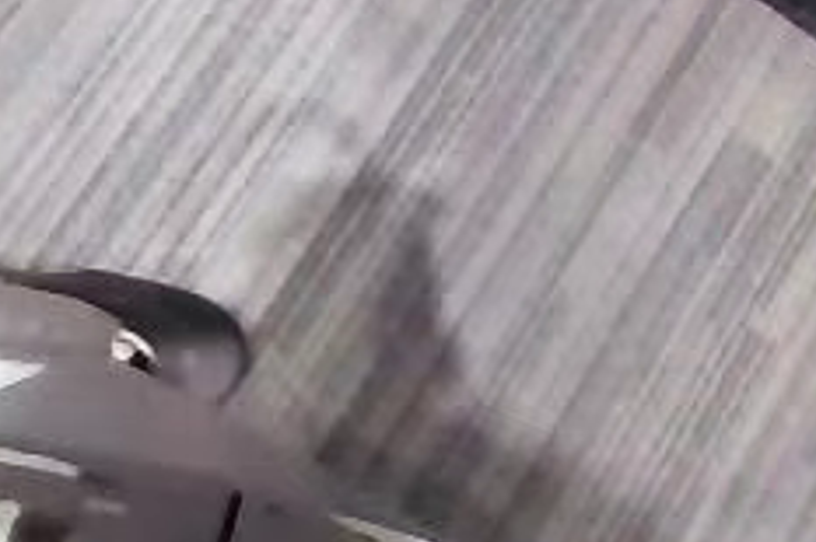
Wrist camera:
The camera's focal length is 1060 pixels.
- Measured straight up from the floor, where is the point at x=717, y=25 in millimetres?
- 0 millimeters
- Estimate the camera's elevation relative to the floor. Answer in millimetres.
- 595 millimeters
